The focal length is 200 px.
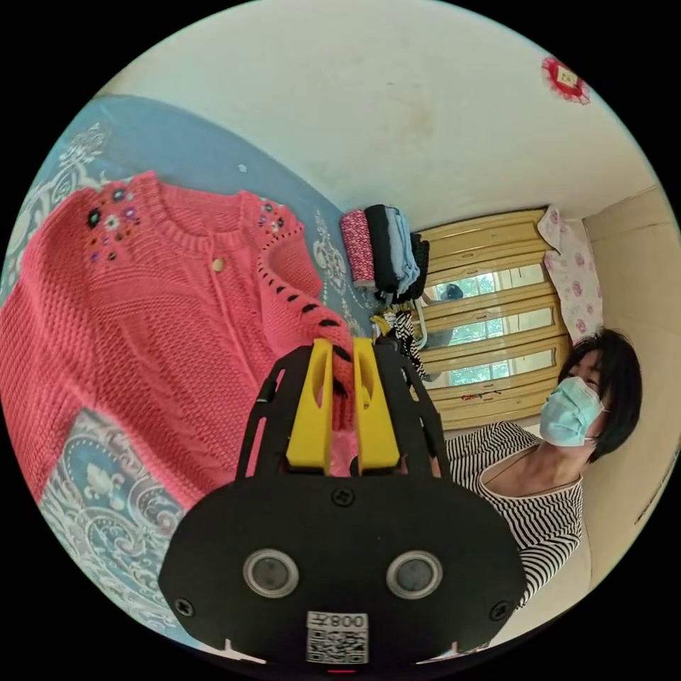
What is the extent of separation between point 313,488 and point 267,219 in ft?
1.680

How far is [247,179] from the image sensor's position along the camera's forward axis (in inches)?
13.72

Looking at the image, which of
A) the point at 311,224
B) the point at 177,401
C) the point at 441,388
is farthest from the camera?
the point at 441,388

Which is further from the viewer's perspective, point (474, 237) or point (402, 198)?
point (474, 237)

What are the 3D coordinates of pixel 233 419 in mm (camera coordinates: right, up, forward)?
(-162, -107, 258)

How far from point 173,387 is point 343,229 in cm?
92.6

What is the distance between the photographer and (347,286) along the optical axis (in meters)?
0.838

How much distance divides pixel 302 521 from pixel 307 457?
2.3 centimetres

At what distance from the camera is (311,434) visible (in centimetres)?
7.0

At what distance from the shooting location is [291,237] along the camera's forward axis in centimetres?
45.0

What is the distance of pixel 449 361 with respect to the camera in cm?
172.5

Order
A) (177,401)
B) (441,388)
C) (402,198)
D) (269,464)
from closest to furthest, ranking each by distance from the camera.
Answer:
(269,464)
(177,401)
(402,198)
(441,388)

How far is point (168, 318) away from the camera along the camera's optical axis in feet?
0.658

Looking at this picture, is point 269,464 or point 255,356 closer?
point 269,464

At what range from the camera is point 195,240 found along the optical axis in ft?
0.778

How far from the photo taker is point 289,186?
0.521m

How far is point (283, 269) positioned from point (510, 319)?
75.43 inches

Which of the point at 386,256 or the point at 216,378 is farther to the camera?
the point at 386,256

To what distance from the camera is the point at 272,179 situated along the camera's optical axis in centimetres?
43.7

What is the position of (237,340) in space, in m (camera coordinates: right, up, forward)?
(-0.169, 0.012, 0.295)

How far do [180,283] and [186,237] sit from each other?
0.079 metres

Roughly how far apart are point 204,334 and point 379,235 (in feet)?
2.788

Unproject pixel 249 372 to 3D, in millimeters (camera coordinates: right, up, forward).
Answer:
(-151, -41, 299)
